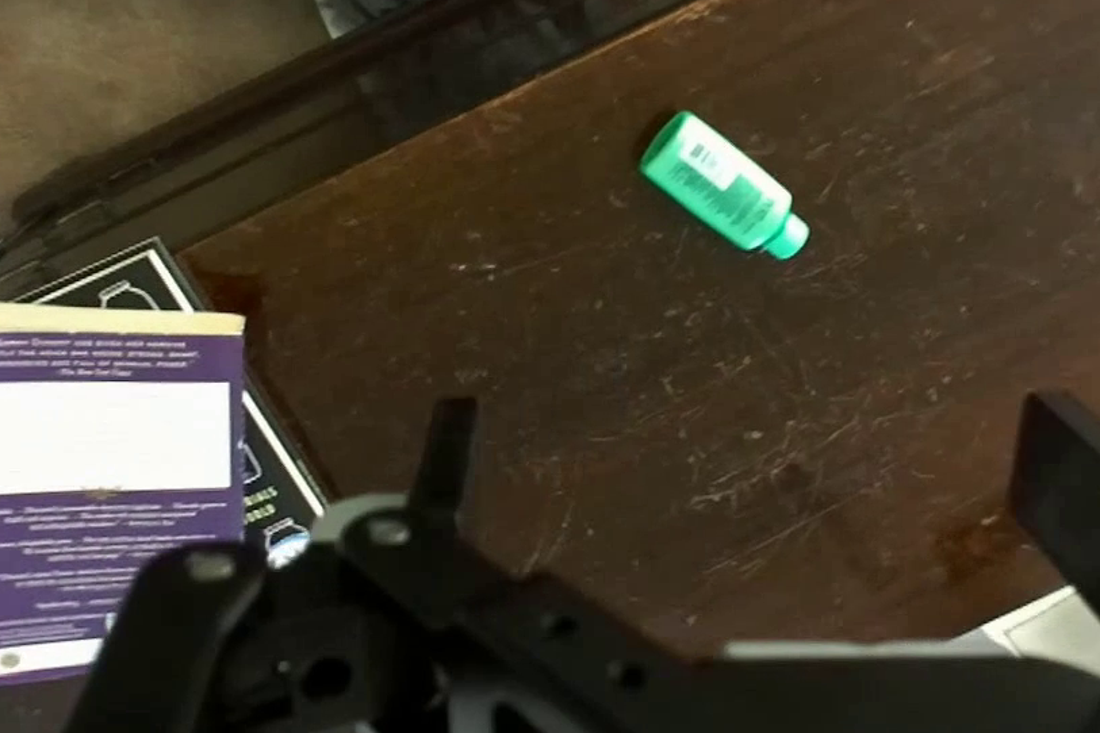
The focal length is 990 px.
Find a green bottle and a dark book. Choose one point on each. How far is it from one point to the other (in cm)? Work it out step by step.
Green bottle: at (717, 180), depth ≈ 50.9 cm
Dark book: at (271, 478), depth ≈ 54.6 cm
Gap in the image plane ≈ 28.8 cm
Depth gap = 54.6 − 50.9 = 3.7 cm
Distance = √(gap in the image plane² + depth gap²) = √(28.8² + 3.7²) = 29.0 cm
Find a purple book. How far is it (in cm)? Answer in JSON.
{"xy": [49, 572], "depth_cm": 52.8}
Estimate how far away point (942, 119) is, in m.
0.543
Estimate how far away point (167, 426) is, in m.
0.512
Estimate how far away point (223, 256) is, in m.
0.515
